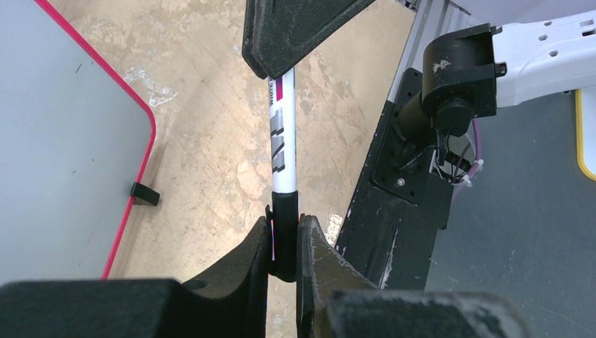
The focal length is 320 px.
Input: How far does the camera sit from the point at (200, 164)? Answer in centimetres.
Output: The distance from the camera to the point at (200, 164) is 33.9 cm.
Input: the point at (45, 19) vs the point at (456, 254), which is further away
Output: Seen from the camera, of the point at (45, 19) and the point at (456, 254) the further one is the point at (456, 254).
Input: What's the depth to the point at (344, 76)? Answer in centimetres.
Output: The point at (344, 76) is at a depth of 43.2 cm.
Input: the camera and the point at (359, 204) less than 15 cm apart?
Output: no
